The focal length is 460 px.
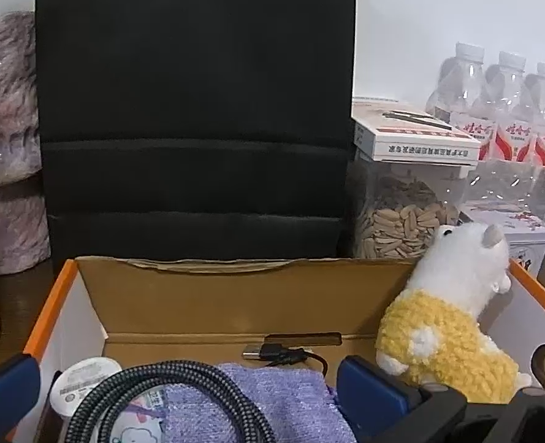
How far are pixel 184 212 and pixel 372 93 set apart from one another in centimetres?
24.7

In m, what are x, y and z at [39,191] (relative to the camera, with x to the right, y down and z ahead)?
(-0.213, -0.030, 0.381)

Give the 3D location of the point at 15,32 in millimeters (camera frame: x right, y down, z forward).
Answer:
(-202, -161, 306)

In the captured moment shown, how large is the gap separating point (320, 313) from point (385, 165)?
5.33 inches

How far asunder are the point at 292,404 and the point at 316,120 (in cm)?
22.2

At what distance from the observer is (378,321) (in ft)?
1.105

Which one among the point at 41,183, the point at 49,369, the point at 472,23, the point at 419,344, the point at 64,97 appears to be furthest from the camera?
the point at 472,23

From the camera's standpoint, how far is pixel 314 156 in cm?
36.9

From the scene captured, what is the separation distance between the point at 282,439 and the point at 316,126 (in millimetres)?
241

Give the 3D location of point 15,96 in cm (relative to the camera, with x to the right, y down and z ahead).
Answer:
(-20.8, -10.8, 32.4)

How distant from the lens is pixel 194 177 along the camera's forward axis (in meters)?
0.369

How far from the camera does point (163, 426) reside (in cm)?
18.9

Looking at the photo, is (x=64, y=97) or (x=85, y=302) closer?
(x=85, y=302)

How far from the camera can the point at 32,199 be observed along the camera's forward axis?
375 millimetres

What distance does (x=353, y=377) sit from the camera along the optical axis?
12.8cm

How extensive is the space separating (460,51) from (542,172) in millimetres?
181

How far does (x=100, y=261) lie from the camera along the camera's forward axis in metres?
0.283

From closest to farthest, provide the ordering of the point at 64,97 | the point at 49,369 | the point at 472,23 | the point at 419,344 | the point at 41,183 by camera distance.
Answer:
the point at 49,369 < the point at 419,344 < the point at 64,97 < the point at 41,183 < the point at 472,23

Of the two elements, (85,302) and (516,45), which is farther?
(516,45)

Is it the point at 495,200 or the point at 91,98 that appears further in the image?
the point at 495,200

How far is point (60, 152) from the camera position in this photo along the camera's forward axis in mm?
341

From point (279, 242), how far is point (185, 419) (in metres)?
0.222

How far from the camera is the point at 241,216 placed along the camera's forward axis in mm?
386
